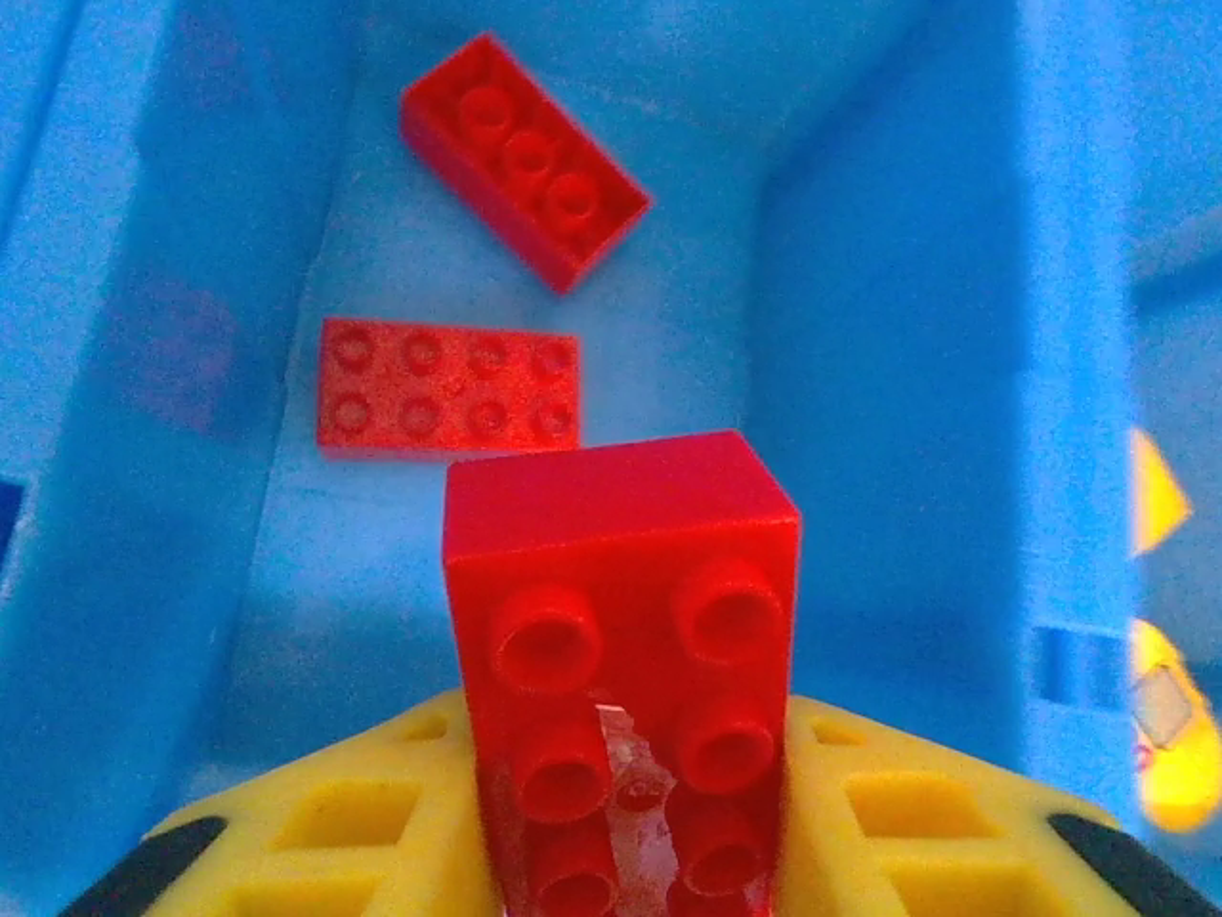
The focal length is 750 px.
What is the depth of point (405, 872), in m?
0.056
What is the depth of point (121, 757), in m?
0.116
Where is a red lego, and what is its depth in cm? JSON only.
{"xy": [478, 119], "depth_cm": 19.8}
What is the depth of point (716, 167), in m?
0.237
